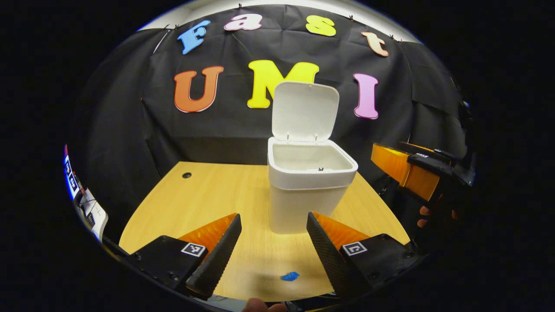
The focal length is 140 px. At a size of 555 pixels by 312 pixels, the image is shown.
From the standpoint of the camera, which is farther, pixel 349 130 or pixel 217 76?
pixel 349 130

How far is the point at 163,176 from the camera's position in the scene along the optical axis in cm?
71.3

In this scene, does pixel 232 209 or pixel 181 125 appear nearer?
pixel 232 209

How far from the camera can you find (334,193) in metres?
0.253

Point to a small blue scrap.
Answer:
[289,276]

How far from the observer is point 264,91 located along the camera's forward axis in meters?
0.552

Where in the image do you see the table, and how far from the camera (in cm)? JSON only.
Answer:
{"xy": [208, 203], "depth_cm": 41.8}

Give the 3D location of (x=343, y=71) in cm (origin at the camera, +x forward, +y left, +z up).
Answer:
(50.5, -34.2, 50.2)

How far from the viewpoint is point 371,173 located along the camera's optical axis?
0.700 metres

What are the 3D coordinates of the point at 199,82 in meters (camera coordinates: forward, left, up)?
(0.494, 0.367, 0.421)

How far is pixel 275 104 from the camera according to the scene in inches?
12.75

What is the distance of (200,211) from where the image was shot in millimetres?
380

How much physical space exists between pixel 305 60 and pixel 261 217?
29.80 inches

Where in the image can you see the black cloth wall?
(130, 130)

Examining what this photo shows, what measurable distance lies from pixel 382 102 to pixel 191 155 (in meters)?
1.101

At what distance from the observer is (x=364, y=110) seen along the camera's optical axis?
0.574 metres

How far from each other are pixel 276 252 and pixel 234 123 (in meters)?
0.599

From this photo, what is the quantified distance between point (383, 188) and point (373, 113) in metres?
0.609

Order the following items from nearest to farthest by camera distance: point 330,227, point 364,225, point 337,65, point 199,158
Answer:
point 330,227, point 364,225, point 337,65, point 199,158

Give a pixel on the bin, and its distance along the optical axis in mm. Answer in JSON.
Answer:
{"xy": [303, 191], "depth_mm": 243}

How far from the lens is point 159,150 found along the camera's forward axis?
2.033 feet
